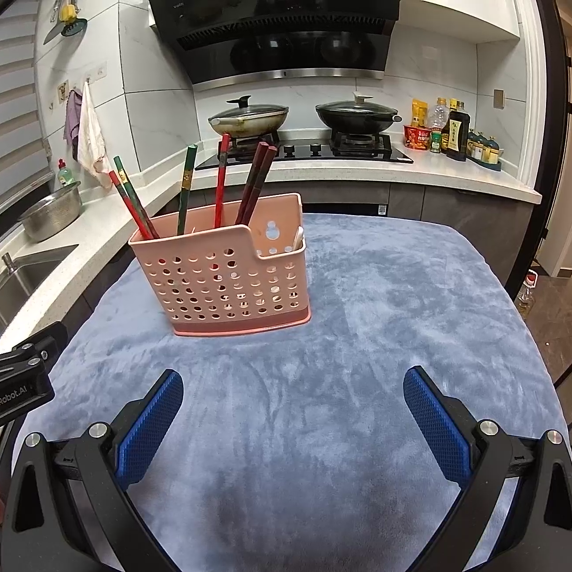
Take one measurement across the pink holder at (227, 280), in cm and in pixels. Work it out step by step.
Physical size ≈ 15.7 cm
Edge pixels: (212, 205), (232, 335)
Size in the image = √((232 - 212)² + (335 - 205)²) = 132 px
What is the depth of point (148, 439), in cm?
7.2
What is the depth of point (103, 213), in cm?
65.2
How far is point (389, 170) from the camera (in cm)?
72.1
